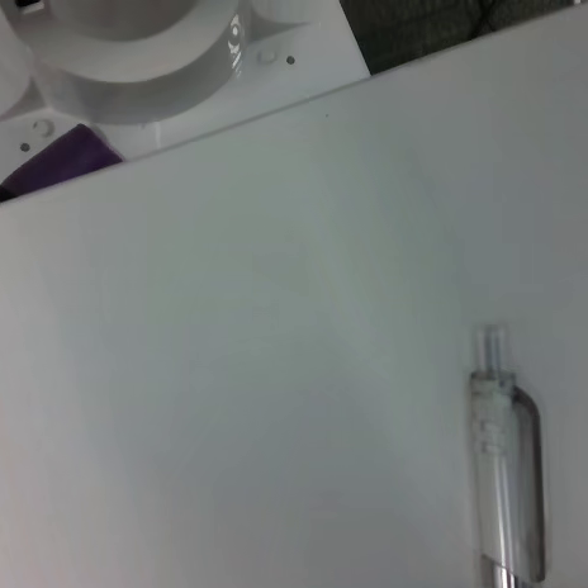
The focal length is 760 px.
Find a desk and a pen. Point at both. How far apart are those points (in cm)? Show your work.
Desk: pixel (222, 382), depth ≈ 18.4 cm
Pen: pixel (508, 475), depth ≈ 18.9 cm
Gap across the image ≈ 7.4 cm
Depth gap = 18.9 - 18.4 = 0.5 cm
Distance = √(gap across the image² + depth gap²) = √(7.4² + 0.5²) = 7.4 cm
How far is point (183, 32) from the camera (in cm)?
65.3
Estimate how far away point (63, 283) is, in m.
0.183
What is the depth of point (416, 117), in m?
0.201
